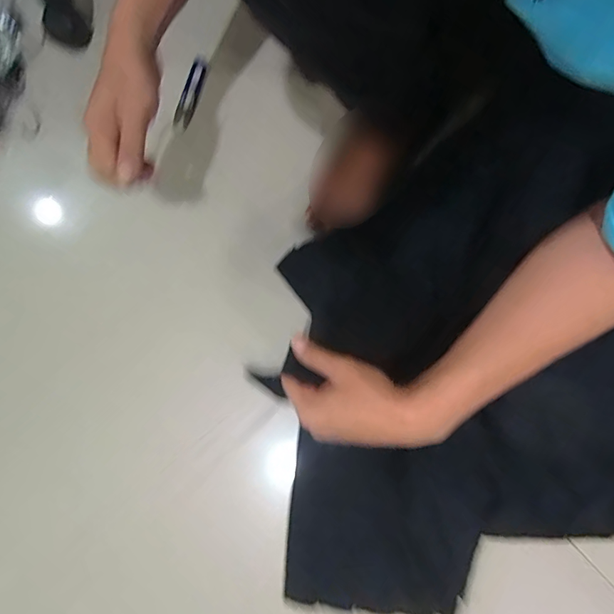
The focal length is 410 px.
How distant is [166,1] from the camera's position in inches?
15.79

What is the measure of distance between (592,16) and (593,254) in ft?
0.600

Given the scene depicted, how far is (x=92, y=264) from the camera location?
32.42 inches

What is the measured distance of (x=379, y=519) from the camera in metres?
0.526

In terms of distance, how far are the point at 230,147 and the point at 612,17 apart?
488mm

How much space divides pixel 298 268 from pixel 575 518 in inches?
18.09

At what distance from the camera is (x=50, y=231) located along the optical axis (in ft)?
2.923

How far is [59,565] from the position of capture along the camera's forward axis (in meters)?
0.546

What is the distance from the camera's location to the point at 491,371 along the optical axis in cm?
35.0

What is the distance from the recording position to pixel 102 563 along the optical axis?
55.6 centimetres

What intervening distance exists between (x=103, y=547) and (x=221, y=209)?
49.9cm

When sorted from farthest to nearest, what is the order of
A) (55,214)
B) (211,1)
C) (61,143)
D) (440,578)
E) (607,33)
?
(55,214) → (61,143) → (211,1) → (440,578) → (607,33)

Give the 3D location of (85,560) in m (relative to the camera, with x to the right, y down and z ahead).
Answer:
(-0.296, 0.338, 0.552)

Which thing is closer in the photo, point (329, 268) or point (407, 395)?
point (407, 395)

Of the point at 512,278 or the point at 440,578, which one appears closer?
the point at 512,278

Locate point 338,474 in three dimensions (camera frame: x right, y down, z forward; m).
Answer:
(0.042, 0.222, 0.549)

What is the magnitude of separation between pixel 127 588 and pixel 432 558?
40.4 centimetres

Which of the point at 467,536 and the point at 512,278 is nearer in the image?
the point at 512,278

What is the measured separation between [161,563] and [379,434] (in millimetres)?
417

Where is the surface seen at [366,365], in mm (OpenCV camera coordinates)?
(55, 54, 383)

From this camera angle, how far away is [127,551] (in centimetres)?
57.0

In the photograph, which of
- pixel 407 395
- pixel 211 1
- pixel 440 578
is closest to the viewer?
pixel 407 395

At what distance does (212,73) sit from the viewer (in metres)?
0.647
